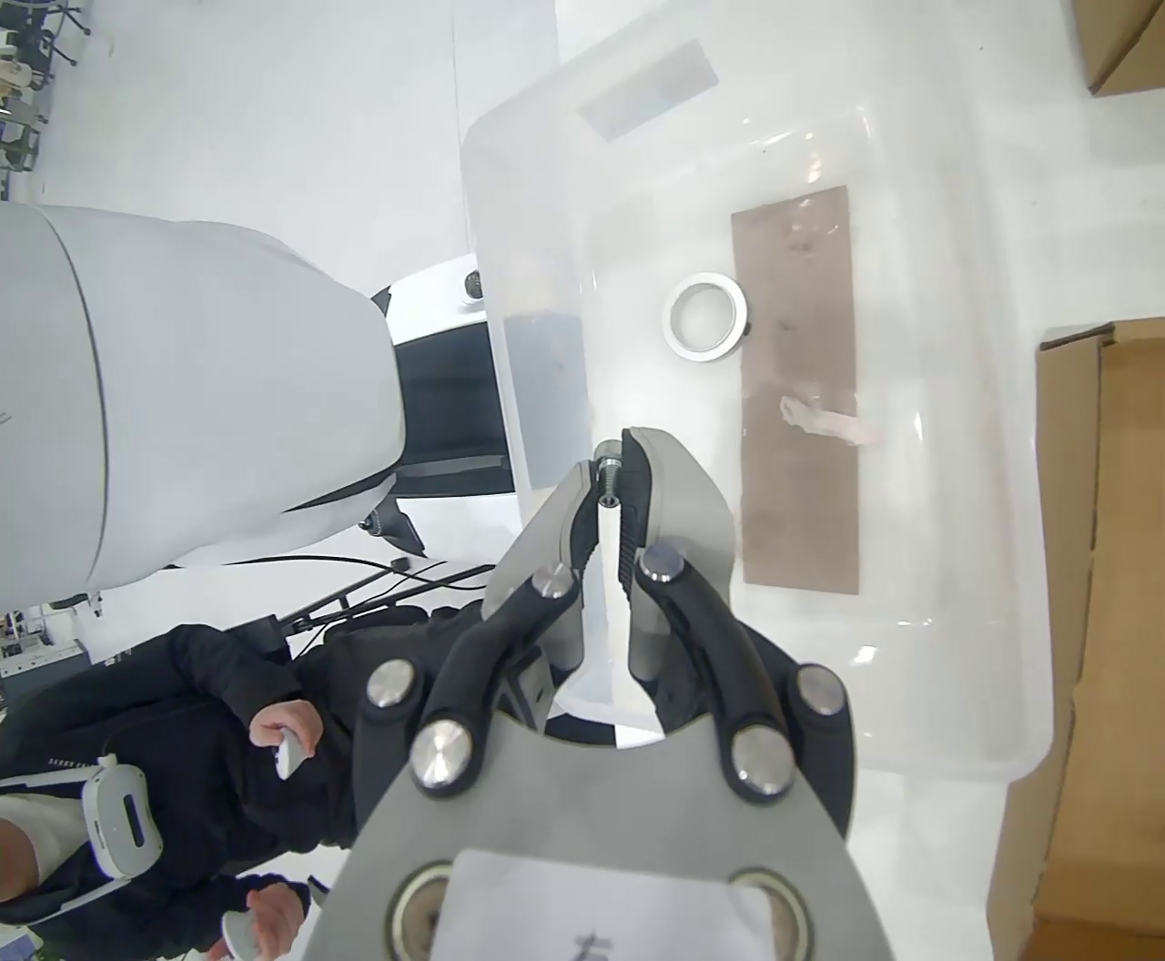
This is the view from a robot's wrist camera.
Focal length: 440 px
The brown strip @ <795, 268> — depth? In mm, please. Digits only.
232
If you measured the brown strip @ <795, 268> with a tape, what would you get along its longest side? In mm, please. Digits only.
214
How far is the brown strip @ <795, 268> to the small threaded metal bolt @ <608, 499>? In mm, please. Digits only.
186
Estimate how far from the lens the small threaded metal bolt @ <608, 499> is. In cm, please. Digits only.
12.7
